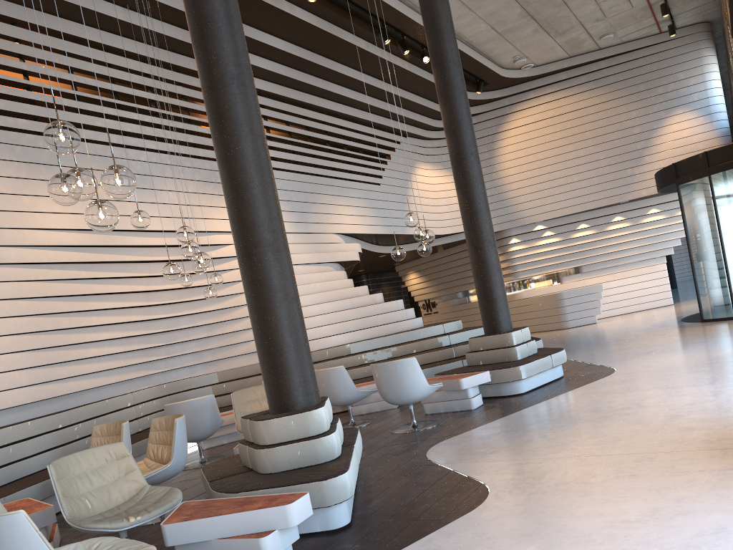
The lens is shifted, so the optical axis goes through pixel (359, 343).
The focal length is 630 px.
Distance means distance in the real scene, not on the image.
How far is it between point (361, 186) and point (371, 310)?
11.4ft

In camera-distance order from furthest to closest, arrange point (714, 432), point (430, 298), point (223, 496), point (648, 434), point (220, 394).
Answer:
point (430, 298)
point (220, 394)
point (648, 434)
point (714, 432)
point (223, 496)

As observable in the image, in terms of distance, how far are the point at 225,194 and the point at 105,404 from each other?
4.32 metres

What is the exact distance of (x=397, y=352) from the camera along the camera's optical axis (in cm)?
972

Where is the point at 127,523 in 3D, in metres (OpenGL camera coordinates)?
(-1.33, -1.04, -3.64)

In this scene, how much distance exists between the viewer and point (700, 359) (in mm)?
7235

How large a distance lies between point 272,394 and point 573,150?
12966mm

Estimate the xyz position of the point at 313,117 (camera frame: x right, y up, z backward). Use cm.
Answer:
(-84, 417, -1164)

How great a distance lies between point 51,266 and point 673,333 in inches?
358

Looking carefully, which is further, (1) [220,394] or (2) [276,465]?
(1) [220,394]

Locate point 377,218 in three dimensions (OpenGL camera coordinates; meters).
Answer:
(0.38, 2.58, -12.98)

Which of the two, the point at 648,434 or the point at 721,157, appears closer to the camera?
the point at 648,434

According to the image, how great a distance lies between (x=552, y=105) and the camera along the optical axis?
15.0 metres

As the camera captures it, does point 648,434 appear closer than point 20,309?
Yes

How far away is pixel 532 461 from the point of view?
14.7 feet

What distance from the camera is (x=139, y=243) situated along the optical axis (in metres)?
7.89

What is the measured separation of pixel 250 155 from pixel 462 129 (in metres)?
4.44

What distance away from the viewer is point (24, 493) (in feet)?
18.4

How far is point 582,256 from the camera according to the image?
52.8 feet

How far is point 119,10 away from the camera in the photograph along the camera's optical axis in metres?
7.70

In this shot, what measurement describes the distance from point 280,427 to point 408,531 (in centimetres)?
112

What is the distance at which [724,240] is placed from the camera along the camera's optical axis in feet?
33.6

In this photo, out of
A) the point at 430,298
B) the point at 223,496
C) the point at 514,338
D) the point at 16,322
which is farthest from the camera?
the point at 430,298
